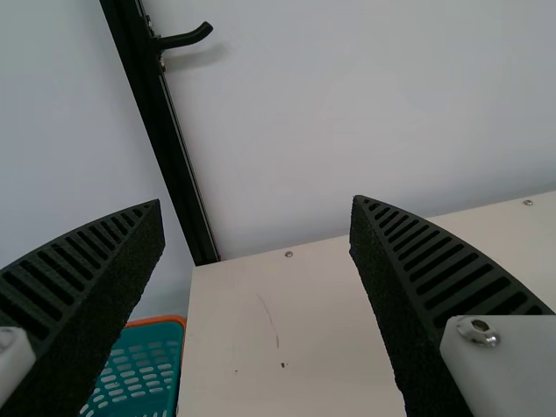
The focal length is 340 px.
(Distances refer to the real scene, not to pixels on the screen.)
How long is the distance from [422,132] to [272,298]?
0.368 meters

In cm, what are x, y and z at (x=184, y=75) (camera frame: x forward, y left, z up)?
(48.3, 13.3, 18.9)

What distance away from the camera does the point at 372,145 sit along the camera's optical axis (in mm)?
574

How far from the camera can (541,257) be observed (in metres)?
0.500

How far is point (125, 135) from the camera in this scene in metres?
0.512

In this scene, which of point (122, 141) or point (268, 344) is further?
point (122, 141)

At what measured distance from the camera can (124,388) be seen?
61.1 cm

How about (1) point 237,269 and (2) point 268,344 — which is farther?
(1) point 237,269

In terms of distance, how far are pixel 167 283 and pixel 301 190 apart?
1.041 feet

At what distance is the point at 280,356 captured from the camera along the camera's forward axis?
1.420 feet

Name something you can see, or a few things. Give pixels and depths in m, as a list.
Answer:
- teal basket (138, 371): 0.602 m

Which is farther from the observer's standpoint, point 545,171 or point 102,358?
point 545,171

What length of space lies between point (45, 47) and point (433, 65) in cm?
55.1

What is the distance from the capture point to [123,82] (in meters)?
0.475

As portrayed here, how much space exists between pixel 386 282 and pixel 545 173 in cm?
73.2

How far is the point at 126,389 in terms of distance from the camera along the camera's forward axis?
61.3 centimetres

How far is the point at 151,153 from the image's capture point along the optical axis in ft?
1.743

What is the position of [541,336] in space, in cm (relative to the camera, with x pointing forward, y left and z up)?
(6.5, -5.0, -2.4)
